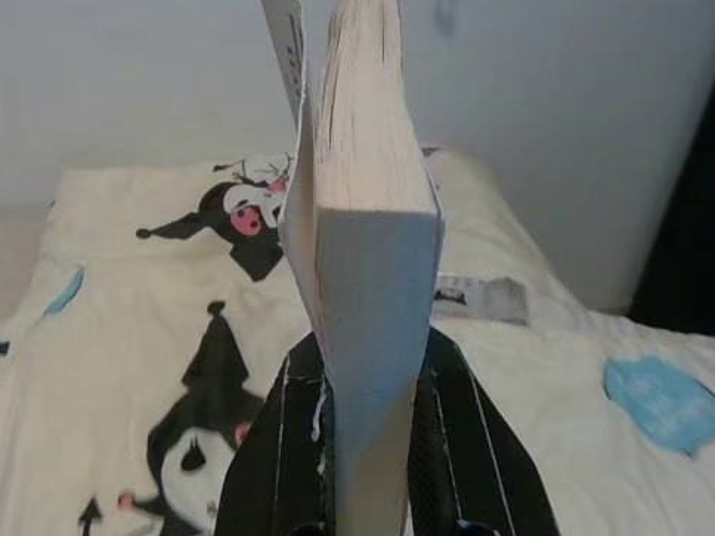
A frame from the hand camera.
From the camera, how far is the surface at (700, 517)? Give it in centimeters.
approximately 40.3 centimeters
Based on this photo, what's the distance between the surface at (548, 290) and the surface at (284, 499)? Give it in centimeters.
approximately 62.3 centimeters
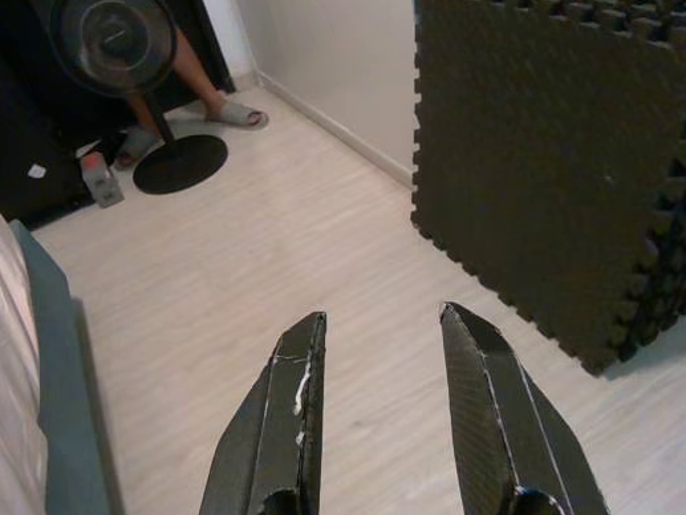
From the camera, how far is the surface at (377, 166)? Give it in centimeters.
approximately 154.5 centimeters
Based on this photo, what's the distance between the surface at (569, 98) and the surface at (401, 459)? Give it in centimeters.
approximately 63.9 centimeters
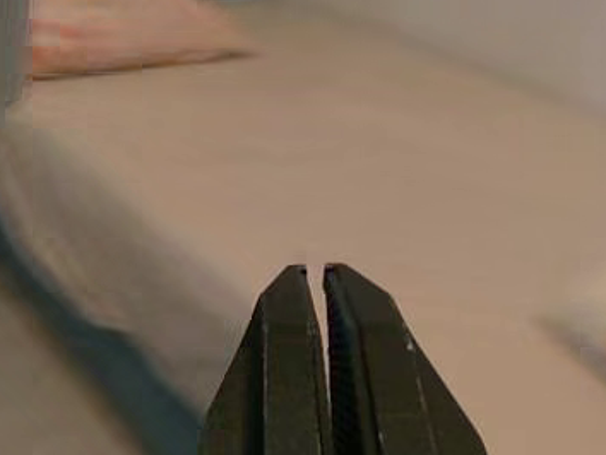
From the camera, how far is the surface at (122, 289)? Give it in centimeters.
approximately 79.7 centimeters
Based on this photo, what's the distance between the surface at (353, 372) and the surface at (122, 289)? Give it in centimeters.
approximately 74.8 centimeters
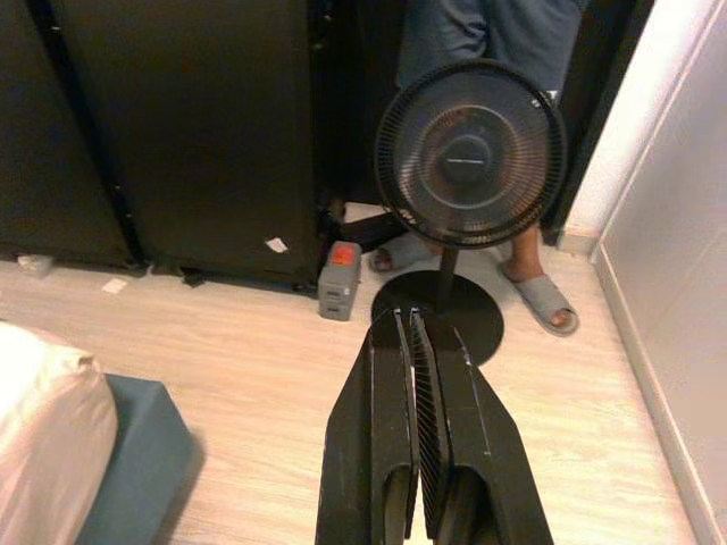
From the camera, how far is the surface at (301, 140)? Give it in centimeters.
approximately 86.7 centimeters
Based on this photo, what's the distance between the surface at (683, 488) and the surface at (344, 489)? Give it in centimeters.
approximately 101.8 centimeters
